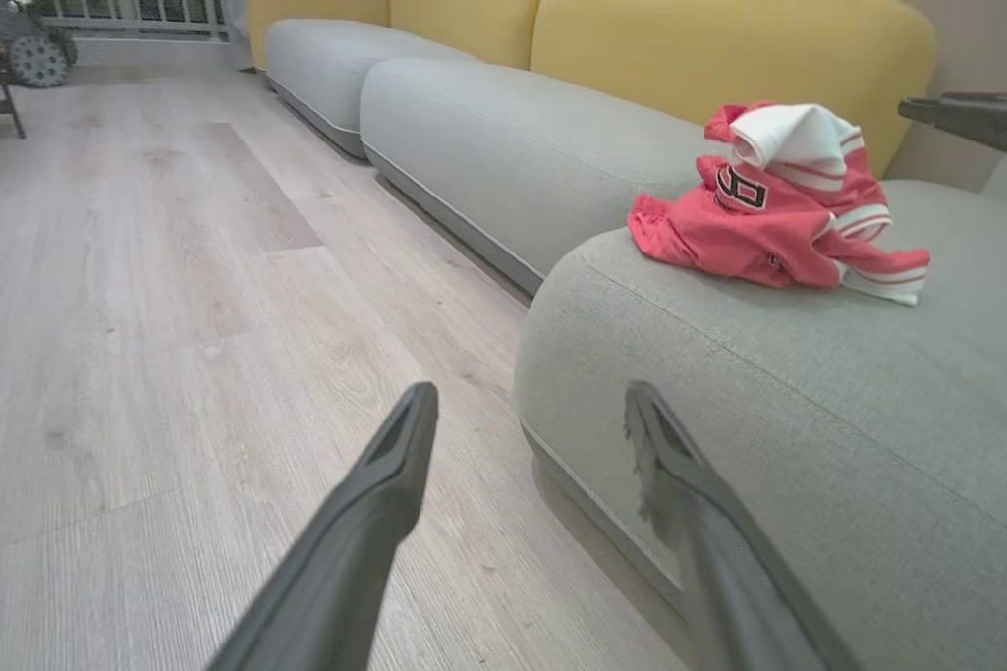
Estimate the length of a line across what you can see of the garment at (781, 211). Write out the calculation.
True span ≈ 15.1 cm
Edges: (772, 286), (796, 106)
Span in the image = √((796 − 772)² + (286 − 106)²) = 182 px
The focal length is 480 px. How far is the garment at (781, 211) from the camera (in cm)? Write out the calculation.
Distance = focal length × true span / span in the image = 480 × 15.1 / 182 = 39.8 cm
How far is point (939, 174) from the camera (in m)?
1.09
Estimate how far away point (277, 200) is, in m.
1.34
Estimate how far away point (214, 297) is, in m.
0.92
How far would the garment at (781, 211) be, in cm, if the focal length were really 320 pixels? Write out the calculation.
Distance = focal length × true span / span in the image = 320 × 15.1 / 182 = 26.5 cm
